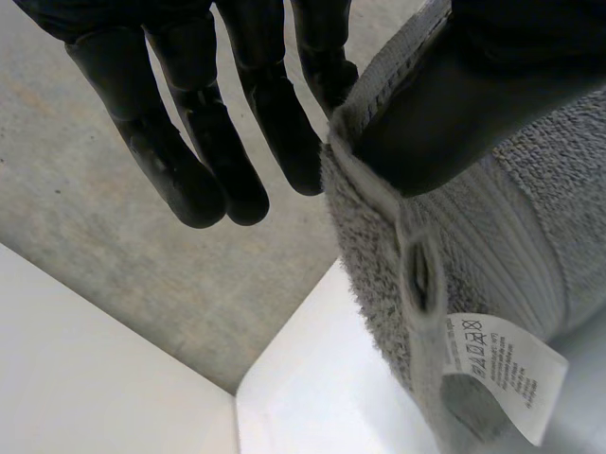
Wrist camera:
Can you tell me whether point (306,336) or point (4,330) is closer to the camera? Point (4,330).
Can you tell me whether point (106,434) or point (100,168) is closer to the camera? Point (106,434).
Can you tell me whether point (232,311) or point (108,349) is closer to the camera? Point (108,349).
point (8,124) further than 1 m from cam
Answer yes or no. No.
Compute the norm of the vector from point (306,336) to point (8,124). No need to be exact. Around 0.60 m.
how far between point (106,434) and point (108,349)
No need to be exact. Around 0.16 m.
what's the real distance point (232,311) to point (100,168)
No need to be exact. Around 0.35 m.
